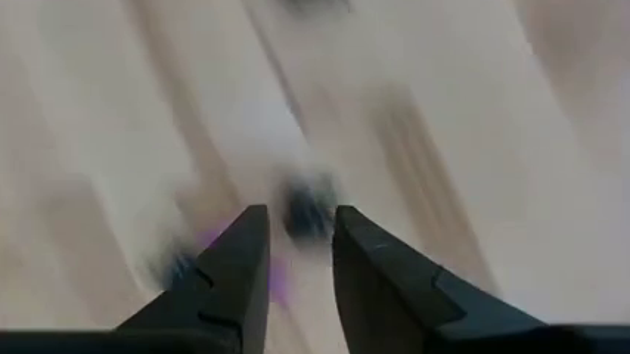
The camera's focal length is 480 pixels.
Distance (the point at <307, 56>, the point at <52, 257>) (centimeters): 13.5
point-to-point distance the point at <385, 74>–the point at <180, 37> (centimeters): 8.1
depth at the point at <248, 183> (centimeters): 18.6
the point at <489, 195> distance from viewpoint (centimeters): 18.1
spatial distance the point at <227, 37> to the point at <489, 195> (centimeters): 11.3
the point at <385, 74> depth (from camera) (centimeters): 18.0
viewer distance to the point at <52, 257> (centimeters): 19.3
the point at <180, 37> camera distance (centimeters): 18.3
